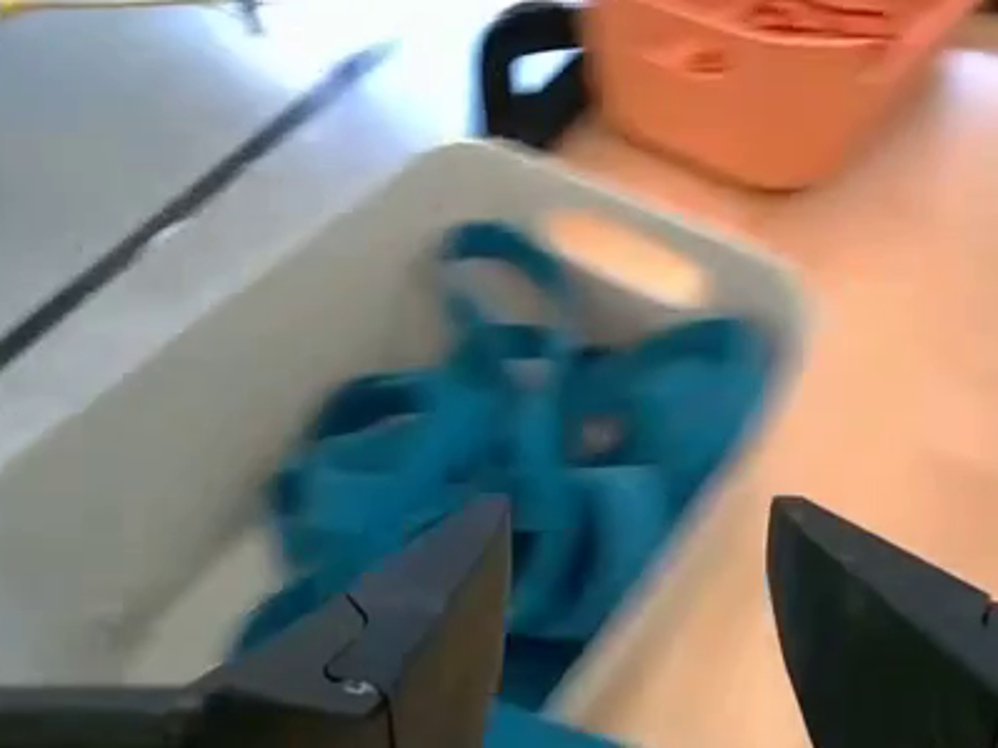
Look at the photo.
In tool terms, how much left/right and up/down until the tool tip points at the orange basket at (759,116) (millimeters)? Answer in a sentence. Shift 65 mm to the right and 48 mm up.
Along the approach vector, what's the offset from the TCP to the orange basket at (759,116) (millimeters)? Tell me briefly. Roughly 248 mm.
